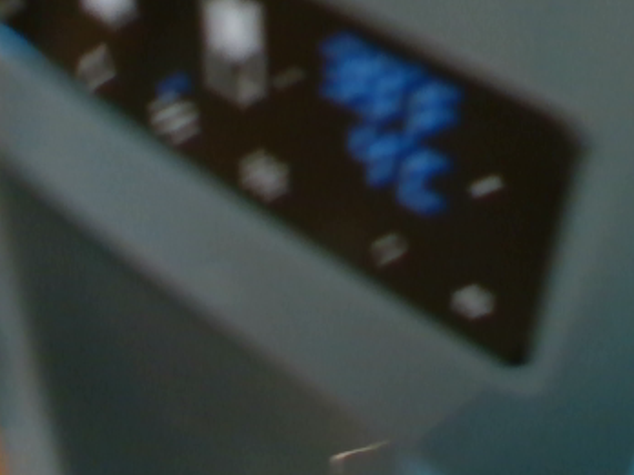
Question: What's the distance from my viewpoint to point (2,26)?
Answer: Approx. 18.6 cm

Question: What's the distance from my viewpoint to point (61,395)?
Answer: Approx. 25.1 cm

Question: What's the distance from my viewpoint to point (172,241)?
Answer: Approx. 22.0 cm

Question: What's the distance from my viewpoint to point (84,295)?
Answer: Approx. 23.6 cm

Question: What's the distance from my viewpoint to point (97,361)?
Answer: Approx. 25.2 cm

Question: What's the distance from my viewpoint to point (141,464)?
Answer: Approx. 29.0 cm

